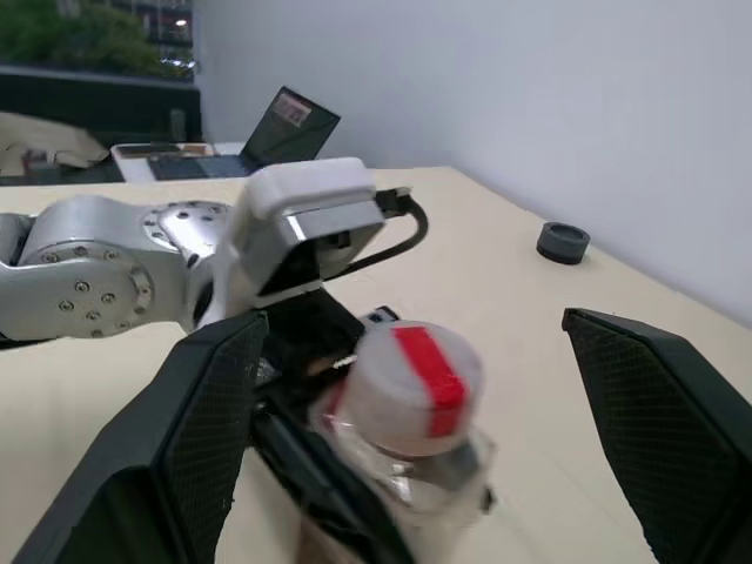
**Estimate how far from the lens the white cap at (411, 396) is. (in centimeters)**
The camera is 12.0cm from the white cap at (411, 396).

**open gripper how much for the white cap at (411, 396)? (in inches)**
Just about 1.4in.

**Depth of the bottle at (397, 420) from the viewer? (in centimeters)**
About 12.3cm from the camera.

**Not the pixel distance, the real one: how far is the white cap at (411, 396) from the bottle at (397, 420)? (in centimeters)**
roughly 0.8cm

